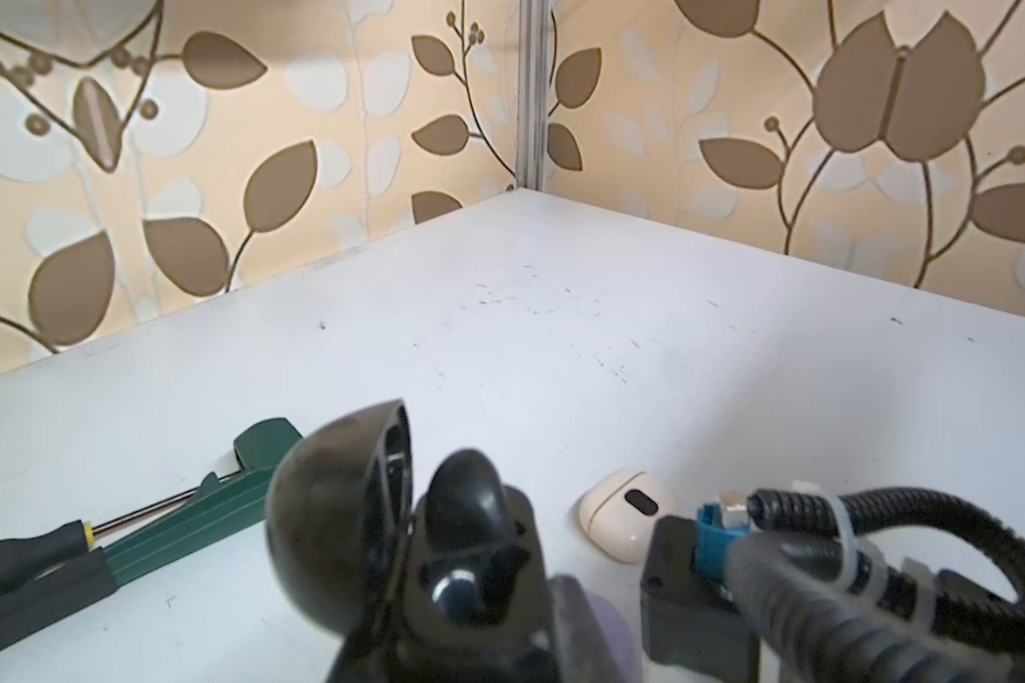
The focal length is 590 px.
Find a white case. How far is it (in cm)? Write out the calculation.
Pixel: (625, 526)
Endpoints: (599, 549), (647, 472)
Size in pixels = sqrt((647 - 599)^2 + (549 - 472)^2) = 91 px
Actual size ≈ 5.0 cm
Distance = focal length * actual size / size in pixels = 590 * 5.0 / 91 = 32.4 cm
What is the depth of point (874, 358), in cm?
47.8
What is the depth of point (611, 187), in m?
0.88
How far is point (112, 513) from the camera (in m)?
0.35
